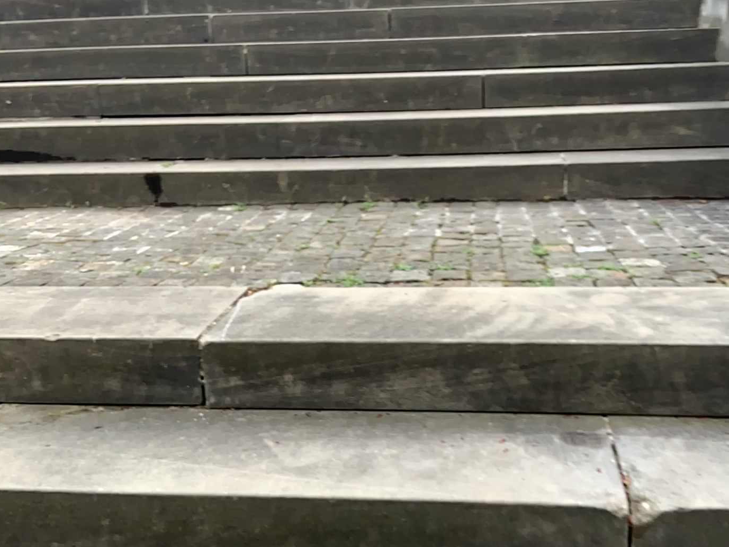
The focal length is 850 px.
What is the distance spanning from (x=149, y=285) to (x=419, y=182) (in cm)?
132

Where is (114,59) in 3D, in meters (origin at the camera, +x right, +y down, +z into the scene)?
(-1.20, -1.03, 4.15)

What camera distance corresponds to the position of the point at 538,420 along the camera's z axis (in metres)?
1.57

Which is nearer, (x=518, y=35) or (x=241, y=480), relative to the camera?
(x=241, y=480)

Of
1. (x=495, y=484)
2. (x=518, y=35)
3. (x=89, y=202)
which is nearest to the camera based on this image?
(x=495, y=484)

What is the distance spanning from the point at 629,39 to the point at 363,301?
8.18 feet

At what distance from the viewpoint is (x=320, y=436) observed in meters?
1.57

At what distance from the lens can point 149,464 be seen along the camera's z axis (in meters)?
1.50

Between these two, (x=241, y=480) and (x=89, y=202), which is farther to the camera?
(x=89, y=202)

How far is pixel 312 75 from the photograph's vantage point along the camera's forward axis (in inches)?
153

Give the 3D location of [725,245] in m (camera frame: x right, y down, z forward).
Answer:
(0.95, -0.07, 2.20)

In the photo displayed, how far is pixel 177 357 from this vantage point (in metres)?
1.69

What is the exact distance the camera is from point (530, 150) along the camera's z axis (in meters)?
3.16

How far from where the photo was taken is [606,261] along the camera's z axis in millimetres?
2112

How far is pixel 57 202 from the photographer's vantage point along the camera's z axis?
316 cm

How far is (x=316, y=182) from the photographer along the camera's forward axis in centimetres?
322

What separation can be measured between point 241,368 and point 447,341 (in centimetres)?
40

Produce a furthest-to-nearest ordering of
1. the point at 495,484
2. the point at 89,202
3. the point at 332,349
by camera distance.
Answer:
1. the point at 89,202
2. the point at 332,349
3. the point at 495,484

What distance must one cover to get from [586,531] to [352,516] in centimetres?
36

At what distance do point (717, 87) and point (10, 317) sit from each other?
2.74m

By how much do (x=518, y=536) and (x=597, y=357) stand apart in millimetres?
395

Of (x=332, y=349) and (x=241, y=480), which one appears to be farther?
(x=332, y=349)

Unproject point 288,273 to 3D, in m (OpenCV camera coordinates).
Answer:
(-0.19, 0.00, 2.18)
